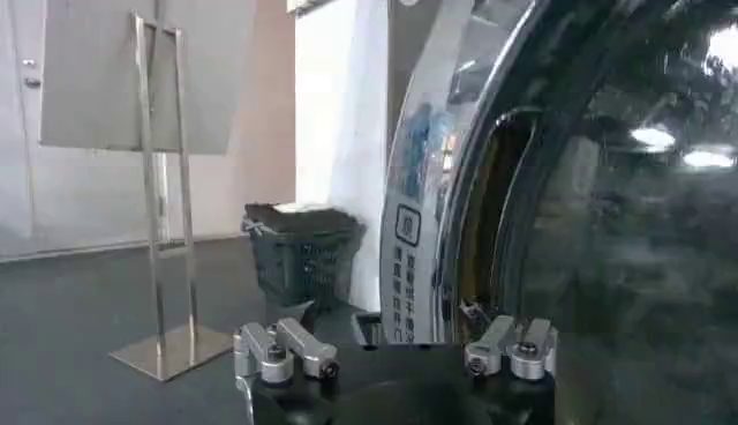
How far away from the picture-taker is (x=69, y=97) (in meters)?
0.909

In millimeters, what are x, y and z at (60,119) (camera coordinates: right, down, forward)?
(-750, -240, 905)

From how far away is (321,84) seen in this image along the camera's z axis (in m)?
1.884

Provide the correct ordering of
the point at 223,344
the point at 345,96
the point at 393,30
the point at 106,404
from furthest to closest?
the point at 345,96 > the point at 223,344 > the point at 106,404 > the point at 393,30

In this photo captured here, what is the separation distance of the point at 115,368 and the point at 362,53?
1.431 metres

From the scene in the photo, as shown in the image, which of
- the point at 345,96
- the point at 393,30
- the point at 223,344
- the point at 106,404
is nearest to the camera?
the point at 393,30

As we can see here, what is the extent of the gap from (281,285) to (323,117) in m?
0.871

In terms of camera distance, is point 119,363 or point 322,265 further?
point 322,265

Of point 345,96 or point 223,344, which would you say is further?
point 345,96

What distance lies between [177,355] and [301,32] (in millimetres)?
1642

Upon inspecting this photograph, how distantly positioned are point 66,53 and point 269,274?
919mm

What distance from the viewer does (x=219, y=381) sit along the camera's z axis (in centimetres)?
101.7

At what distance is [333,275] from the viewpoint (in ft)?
5.194

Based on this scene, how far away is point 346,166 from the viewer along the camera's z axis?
1.749 meters

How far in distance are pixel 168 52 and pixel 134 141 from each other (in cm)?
27.7

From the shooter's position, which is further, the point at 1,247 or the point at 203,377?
the point at 1,247

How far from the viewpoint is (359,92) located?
1650 millimetres

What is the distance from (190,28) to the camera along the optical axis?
3.710ft

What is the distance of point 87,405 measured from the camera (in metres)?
0.903

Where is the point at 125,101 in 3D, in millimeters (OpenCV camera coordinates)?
(-666, -318, 1013)

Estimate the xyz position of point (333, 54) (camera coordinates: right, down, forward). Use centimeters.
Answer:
(-18.6, -77.2, 178.5)

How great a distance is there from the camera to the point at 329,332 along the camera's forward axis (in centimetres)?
138.1

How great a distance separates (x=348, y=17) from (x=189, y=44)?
0.788m
